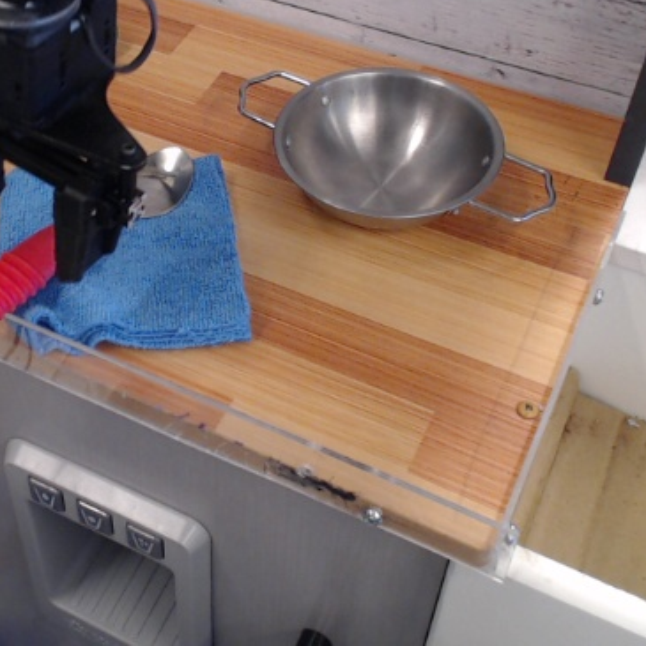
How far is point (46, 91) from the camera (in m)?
0.356
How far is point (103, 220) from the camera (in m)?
0.376
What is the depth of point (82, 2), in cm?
35.0
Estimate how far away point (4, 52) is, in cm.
34.5
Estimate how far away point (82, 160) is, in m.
0.377
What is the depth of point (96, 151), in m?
0.354
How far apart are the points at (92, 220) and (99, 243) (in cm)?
3.4
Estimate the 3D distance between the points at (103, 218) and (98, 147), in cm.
3.1
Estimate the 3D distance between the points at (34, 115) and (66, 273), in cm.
6.6
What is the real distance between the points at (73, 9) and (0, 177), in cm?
11.1
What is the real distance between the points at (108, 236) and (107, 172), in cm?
4.6
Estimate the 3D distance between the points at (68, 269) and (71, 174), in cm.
4.0
